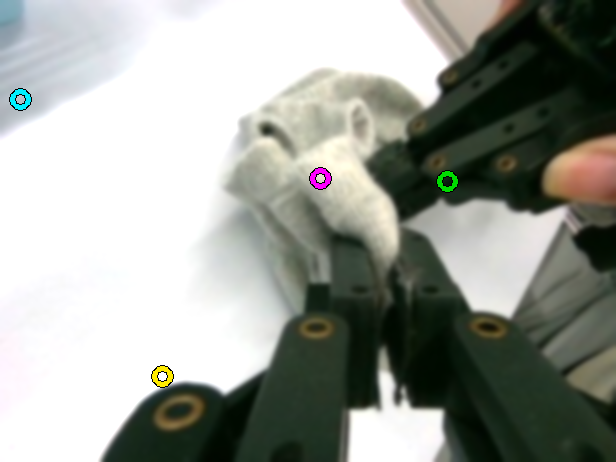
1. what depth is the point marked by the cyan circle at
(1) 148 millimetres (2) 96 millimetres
1
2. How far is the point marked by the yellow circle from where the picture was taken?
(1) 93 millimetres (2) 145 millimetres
2
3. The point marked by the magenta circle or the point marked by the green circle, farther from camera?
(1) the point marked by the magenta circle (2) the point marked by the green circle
2
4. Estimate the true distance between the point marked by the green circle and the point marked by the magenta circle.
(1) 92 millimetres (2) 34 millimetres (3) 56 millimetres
3
